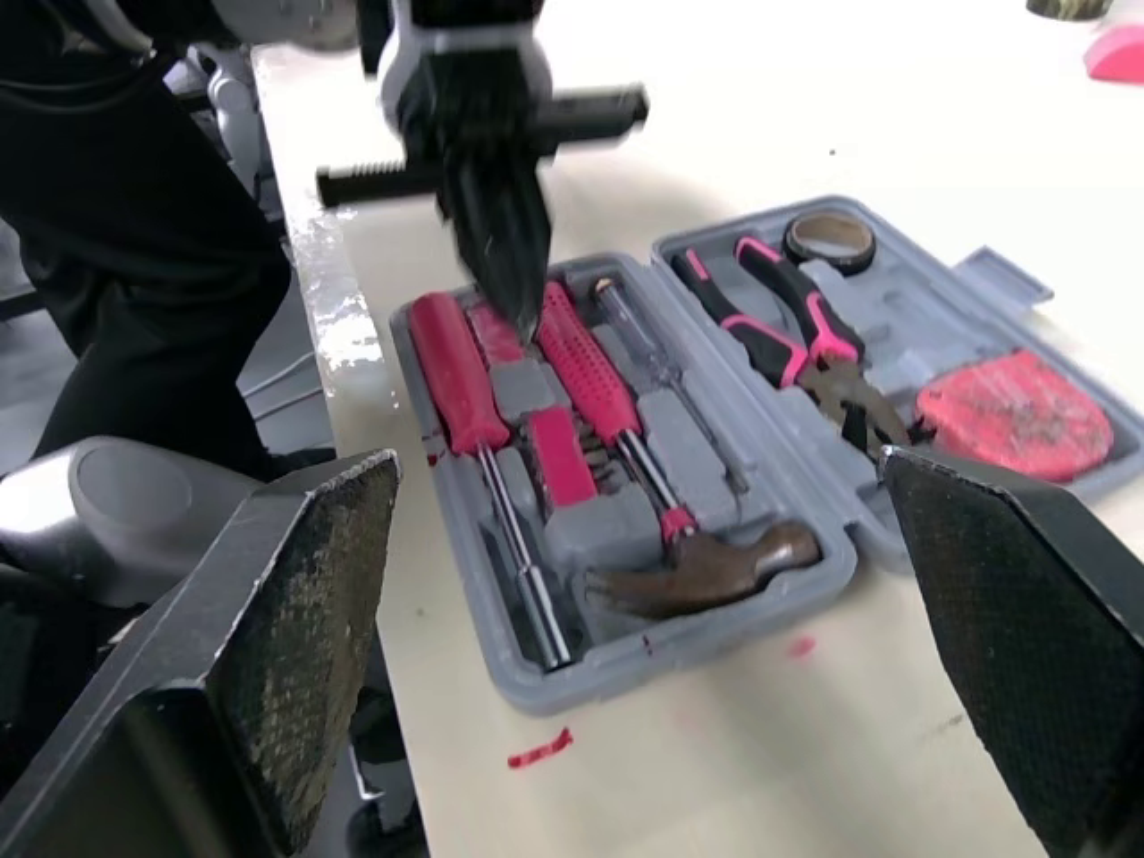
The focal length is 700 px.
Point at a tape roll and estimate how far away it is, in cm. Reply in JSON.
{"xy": [830, 238], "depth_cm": 34.3}
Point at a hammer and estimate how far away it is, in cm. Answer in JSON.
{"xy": [706, 569], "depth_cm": 22.1}
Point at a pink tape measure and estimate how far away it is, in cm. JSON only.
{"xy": [1012, 403], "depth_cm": 25.7}
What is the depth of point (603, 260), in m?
0.332
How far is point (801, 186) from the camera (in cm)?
40.3
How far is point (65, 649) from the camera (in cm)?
28.0
